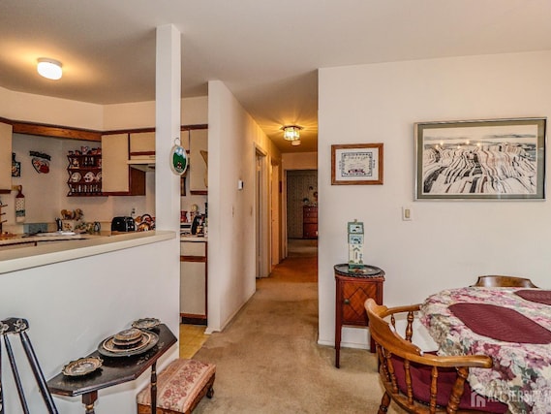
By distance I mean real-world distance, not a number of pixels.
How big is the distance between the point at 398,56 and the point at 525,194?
1525mm

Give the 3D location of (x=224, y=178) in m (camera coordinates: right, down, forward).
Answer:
(-0.55, -0.30, 3.17)

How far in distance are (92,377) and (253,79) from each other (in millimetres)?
2777

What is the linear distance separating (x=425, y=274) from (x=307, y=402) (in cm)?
147

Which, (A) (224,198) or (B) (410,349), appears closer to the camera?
(B) (410,349)

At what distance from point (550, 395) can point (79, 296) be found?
1.80m

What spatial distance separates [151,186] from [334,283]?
8.85ft

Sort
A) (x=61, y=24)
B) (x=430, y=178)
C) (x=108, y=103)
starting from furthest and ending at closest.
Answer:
1. (x=108, y=103)
2. (x=430, y=178)
3. (x=61, y=24)

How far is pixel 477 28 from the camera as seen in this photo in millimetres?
2192

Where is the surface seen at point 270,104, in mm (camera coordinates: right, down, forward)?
(-66, -1297, 3809)

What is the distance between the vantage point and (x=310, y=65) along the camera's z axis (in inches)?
108

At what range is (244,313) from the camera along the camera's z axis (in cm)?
356

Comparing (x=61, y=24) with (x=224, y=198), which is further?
(x=224, y=198)

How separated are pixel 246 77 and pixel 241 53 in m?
0.48

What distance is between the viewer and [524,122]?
2521 mm

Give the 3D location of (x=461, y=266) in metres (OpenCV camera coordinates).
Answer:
(1.57, 0.50, 2.62)

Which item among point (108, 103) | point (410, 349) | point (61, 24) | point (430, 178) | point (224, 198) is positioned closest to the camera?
point (410, 349)

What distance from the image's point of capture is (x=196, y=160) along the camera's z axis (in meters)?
3.44

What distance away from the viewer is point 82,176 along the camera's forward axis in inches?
157

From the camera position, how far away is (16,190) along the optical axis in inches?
140

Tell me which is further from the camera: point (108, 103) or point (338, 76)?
point (108, 103)

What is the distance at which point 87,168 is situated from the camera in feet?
13.0

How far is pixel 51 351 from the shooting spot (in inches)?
47.3
